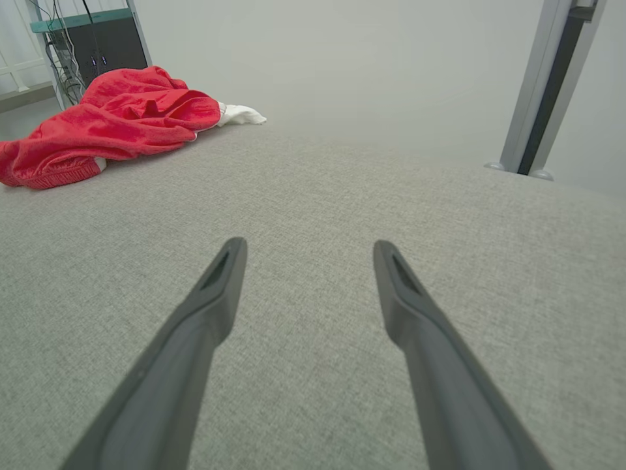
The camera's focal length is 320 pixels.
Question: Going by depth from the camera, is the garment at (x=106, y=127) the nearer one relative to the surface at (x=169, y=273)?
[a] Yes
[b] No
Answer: b

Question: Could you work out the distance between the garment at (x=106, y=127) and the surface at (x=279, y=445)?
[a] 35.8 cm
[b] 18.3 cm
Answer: a

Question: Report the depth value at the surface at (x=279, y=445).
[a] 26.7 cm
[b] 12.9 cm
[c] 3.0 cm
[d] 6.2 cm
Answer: b

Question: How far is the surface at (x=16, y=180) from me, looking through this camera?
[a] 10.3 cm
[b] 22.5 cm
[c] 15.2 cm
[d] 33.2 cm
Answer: d

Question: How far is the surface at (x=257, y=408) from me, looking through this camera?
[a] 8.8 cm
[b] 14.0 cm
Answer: b

